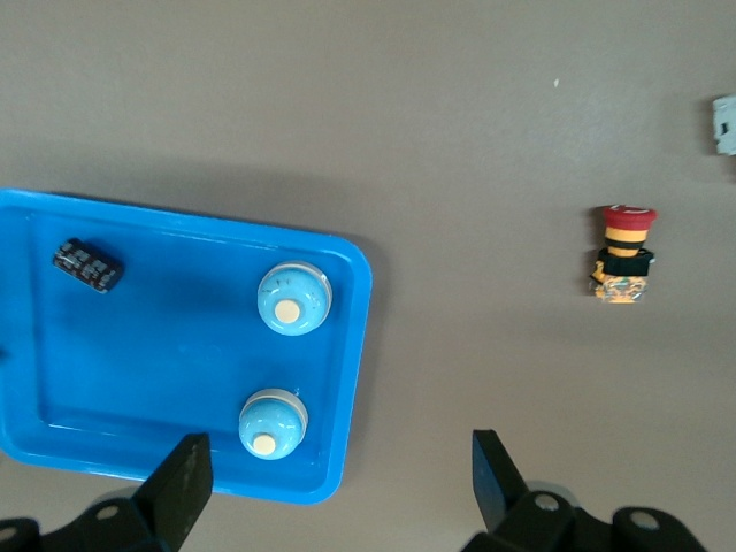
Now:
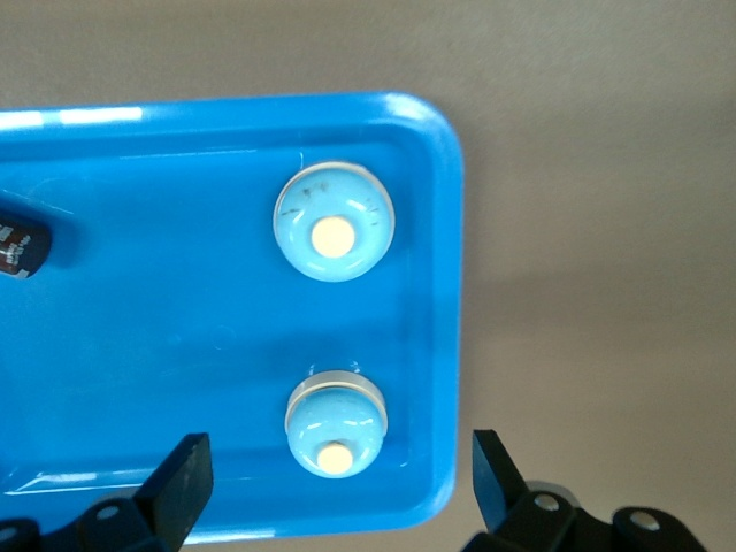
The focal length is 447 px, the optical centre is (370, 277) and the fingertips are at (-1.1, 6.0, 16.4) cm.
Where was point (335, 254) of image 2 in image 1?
[287, 321]
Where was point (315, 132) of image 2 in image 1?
[291, 247]
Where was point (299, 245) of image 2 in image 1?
[268, 310]
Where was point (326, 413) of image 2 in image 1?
[266, 415]
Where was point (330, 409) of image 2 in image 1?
[269, 412]
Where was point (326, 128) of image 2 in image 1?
[296, 247]
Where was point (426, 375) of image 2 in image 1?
[334, 404]
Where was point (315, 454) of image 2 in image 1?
[253, 439]
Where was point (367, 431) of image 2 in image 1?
[290, 432]
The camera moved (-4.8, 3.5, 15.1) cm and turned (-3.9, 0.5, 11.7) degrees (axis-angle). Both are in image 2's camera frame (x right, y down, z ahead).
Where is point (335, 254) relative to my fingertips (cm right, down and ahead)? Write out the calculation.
Same point in image 1: (287, 321)
Lens distortion: small
With the camera's turn undone = (287, 321) rotated by (3.9, -0.5, -11.7) degrees = (291, 307)
Shift in y = 307 - 254 = 53 px
Pixels from centre = 307 - 277 = 30 px
Depth = (focal length × move down - pixels from centre × move ahead) / shift = (447 × 3.5 - 30 × 15.1) / 53 = (1564.5 - 453) / 53 = 1111.5 / 53 = 21.0 cm
Right of the camera = (x - centre x) × depth / focal length = (335 - 370) × 21.0 / 447 = -1.6 cm
Down from the camera = (y - centre y) × depth / focal length = (254 - 277) × 21.0 / 447 = -1.1 cm
Offset = (right, down, depth) - fingertips = (-1.6, -1.1, 21.0) - (-1.1, 6.0, 16.4) = (-0.5, -7.1, 4.6) cm
Between the fingers? no
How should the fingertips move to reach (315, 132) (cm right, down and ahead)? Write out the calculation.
Same point in image 1: (291, 247)
Lens distortion: small
With the camera's turn undone = (291, 247) rotated by (3.9, -0.5, -11.7) degrees = (279, 234)
Shift in y = 234 - 132 = 102 px
Pixels from centre = 234 - 277 = -43 px
Depth = (focal length × move down - pixels from centre × move ahead) / shift = (447 × 3.5 - (-43) × 15.1) / 102 = (1564.5 - (-649.3)) / 102 = 2213.8 / 102 = 21.7 cm
Right of the camera = (x - centre x) × depth / focal length = (315 - 370) × 21.7 / 447 = -2.7 cm
Down from the camera = (y - centre y) × depth / focal length = (132 - 277) × 21.7 / 447 = -7.0 cm
Offset = (right, down, depth) - fingertips = (-2.7, -7.0, 21.7) - (-1.1, 6.0, 16.4) = (-1.6, -13.0, 5.3) cm
Between the fingers? no
